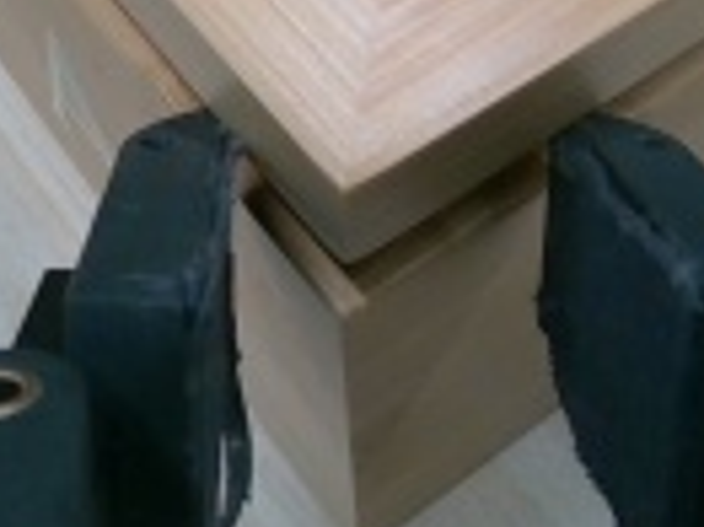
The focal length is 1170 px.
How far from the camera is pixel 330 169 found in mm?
75

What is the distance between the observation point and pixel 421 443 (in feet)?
0.44

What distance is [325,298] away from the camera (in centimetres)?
8.8

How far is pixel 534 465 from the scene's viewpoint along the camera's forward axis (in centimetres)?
17.2

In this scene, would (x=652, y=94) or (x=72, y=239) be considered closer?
(x=652, y=94)

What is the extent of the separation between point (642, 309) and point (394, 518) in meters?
0.09

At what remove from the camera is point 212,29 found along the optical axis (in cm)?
8.1

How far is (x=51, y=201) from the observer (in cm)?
19.5

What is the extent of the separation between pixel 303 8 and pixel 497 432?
9.0 cm

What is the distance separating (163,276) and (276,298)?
31 mm

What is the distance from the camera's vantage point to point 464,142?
0.260 ft

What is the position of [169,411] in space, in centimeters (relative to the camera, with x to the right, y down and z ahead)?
(-1.1, 0.9, 7.1)

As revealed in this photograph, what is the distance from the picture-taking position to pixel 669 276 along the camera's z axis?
0.07 metres

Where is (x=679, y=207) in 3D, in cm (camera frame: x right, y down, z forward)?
(2.2, -0.4, 7.9)

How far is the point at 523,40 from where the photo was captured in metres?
0.08

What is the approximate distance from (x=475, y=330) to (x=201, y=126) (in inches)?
1.32

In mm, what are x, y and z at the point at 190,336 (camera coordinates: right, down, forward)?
(-9, 4, 69)

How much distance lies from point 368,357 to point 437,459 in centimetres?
5.9

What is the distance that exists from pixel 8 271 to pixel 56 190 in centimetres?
1.7
